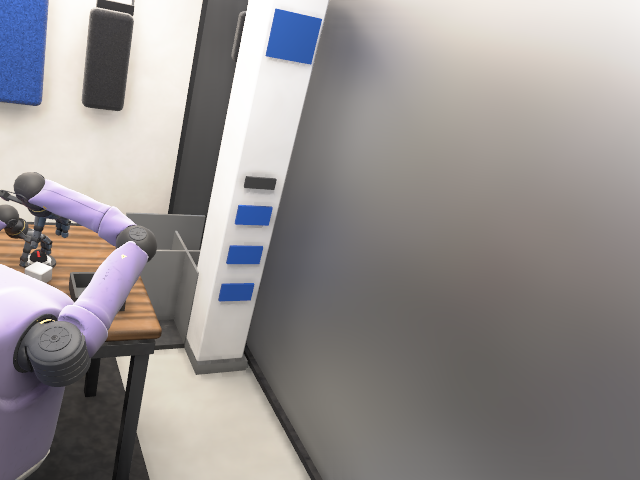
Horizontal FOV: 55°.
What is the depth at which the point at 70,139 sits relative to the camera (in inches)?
125.71

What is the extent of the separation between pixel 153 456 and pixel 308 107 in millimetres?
1603

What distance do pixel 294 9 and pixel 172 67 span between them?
3.703ft

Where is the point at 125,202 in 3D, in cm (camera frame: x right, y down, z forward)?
(-111.1, -21.4, 349.0)

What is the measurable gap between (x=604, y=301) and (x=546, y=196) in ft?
1.005

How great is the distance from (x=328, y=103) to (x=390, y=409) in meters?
1.251

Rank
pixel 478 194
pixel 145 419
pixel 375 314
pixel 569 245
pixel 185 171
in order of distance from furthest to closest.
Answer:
pixel 185 171, pixel 145 419, pixel 375 314, pixel 478 194, pixel 569 245

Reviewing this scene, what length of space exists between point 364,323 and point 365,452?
47.6 centimetres

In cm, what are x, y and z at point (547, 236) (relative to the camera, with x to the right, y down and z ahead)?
(58.4, -0.9, 156.8)

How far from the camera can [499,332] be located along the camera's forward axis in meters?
1.703

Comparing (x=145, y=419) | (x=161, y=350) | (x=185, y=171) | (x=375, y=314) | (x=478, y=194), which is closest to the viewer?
(x=478, y=194)

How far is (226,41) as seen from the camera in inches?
132.88

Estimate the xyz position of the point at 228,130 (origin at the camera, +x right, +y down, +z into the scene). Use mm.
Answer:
(-398, -477, 2659)

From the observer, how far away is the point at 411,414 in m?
2.034

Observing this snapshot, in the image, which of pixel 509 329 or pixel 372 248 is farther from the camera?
pixel 372 248

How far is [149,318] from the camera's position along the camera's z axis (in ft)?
6.209

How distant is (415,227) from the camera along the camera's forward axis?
203.4cm

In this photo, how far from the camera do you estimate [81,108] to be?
10.314 feet

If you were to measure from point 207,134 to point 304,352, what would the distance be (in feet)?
5.076

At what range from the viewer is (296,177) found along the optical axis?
278.8 centimetres

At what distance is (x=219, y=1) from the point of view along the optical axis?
3.258 metres

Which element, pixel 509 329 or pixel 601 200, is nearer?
pixel 601 200

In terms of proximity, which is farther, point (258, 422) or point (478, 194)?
point (258, 422)
